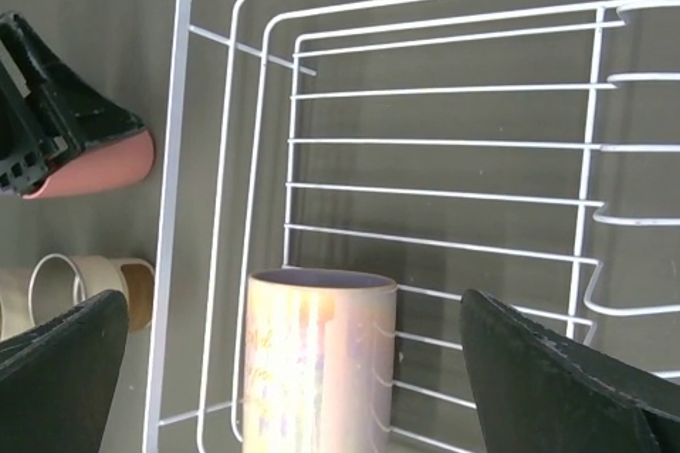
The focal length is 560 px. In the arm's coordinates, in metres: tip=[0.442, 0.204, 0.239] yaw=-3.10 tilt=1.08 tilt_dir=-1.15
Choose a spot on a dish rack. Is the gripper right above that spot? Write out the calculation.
Dish rack: pixel (516, 115)
Where the gripper would land: (503, 289)
Error right in the image ~ 0.011 m
Error up in the image ~ 0.102 m
Image right, in the arm's axes = (cos(yaw), sin(yaw)) = (cos(-3.10), sin(-3.10)) = (-0.999, -0.042)
Image up, in the arm's axes = (-sin(yaw), cos(yaw)) = (0.042, -0.999)
Move = error right * image right + error up * image up = 0.011 * (-0.999, -0.042) + 0.102 * (0.042, -0.999) = (-0.007, -0.102) m
Target = tip + move = (0.442, 0.204) + (-0.007, -0.102) = (0.435, 0.102) m
Distance to move = sqrt((-0.007)**2 + (-0.102)**2) = 0.102 m
Lined up (within 0.02 m)? 0.102 >= 0.02, so no
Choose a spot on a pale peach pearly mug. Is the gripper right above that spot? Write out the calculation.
Pale peach pearly mug: pixel (321, 324)
Where the gripper would land: (503, 289)
Error right in the image ~ -0.065 m
Error up in the image ~ -0.018 m
Image right, in the arm's axes = (cos(yaw), sin(yaw)) = (cos(-3.10), sin(-3.10)) = (-0.999, -0.042)
Image up, in the arm's axes = (-sin(yaw), cos(yaw)) = (0.042, -0.999)
Move = error right * image right + error up * image up = -0.065 * (-0.999, -0.042) + (-0.018) * (0.042, -0.999) = (0.064, 0.021) m
Target = tip + move = (0.442, 0.204) + (0.064, 0.021) = (0.506, 0.225) m
Distance to move = sqrt(0.064**2 + 0.021**2) = 0.067 m
Lined up (within 0.02 m)? 0.067 >= 0.02, so no
